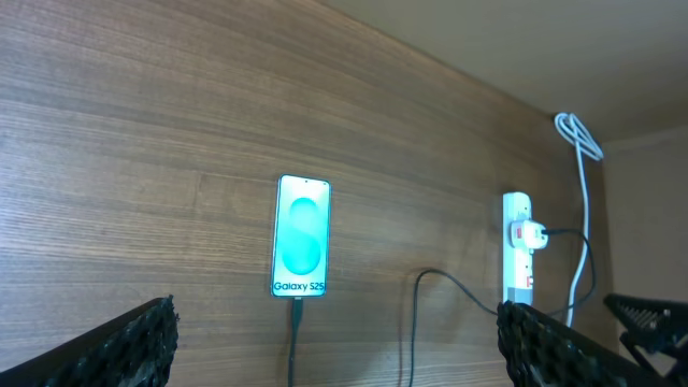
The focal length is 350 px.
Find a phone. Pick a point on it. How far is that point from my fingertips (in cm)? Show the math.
Where the fingertips would meet: at (341, 317), depth ≈ 9.5 cm
Phone: at (302, 218), depth ≈ 43.3 cm
Forward = object depth - fingertip depth = 43.3 - 9.5 = 33.8 cm
Right of the fingertips ≈ -5.1 cm
Down from the fingertips ≈ -0.4 cm
Total distance = √(forward² + right² + down²) = √(33.8² + (-5.1)² + (-0.4)²) = 34.2 cm
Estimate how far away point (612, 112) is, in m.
0.767
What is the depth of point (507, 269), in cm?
62.4
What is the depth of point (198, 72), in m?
0.402
